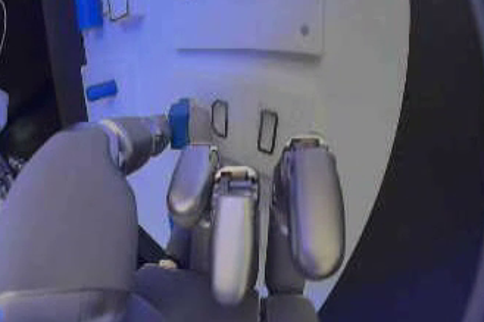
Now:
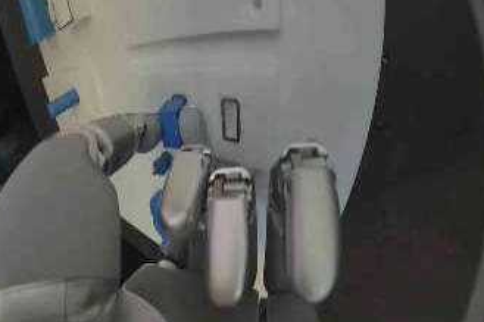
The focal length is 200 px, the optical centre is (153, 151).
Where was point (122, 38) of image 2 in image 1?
[175, 41]
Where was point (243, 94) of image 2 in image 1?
[282, 109]
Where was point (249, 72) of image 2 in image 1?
[289, 91]
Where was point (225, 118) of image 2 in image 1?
[263, 129]
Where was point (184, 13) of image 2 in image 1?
[239, 28]
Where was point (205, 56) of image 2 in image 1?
[251, 70]
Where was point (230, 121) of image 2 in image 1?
[266, 133]
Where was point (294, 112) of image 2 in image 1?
[325, 133]
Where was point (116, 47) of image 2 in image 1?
[166, 48]
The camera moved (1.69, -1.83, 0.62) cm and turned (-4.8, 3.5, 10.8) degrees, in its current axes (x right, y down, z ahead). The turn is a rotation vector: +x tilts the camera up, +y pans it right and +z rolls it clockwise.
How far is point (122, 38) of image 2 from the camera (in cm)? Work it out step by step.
Match in image 1: (175, 41)
Lens distortion: too large to triangulate
Depth ≈ 14.4 cm
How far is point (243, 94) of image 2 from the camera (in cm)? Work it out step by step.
Match in image 1: (282, 109)
Lens distortion: too large to triangulate
Depth ≈ 10.5 cm
